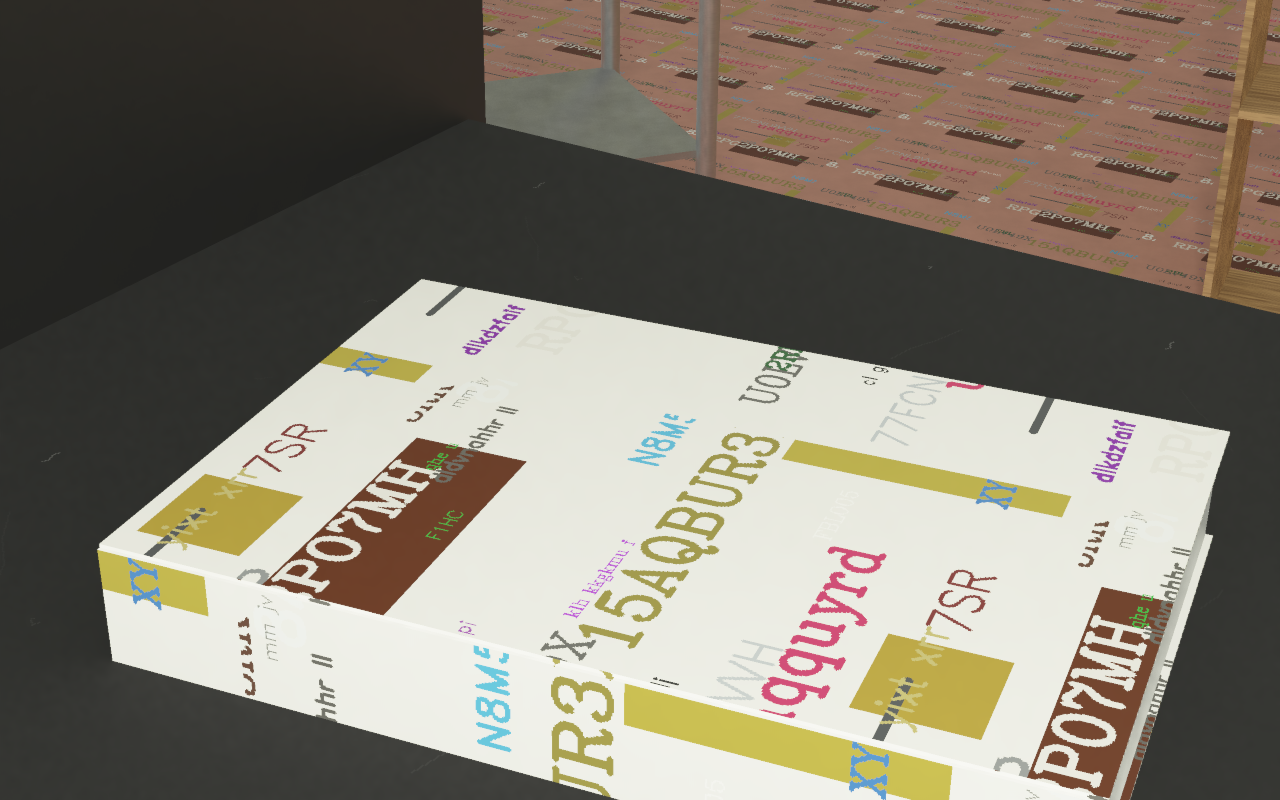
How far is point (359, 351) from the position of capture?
22.89 inches

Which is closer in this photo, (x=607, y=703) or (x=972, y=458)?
(x=607, y=703)

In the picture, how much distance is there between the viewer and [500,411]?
551 mm

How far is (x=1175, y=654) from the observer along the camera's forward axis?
1.674 feet

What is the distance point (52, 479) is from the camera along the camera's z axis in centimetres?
58.3

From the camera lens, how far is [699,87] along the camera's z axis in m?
2.000

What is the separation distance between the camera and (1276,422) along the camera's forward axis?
0.619 m

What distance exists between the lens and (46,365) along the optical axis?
0.645m

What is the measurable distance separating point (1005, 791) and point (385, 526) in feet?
0.545

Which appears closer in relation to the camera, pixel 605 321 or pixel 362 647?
pixel 362 647

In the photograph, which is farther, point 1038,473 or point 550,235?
point 550,235

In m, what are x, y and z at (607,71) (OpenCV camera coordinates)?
(-0.036, -0.359, 2.240)

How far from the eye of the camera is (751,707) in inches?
17.15

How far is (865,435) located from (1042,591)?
81mm

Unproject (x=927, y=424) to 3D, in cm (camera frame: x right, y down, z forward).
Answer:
(7.7, 0.7, 54.6)

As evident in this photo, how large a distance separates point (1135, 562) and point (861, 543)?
0.213 ft

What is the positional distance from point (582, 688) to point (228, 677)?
96mm
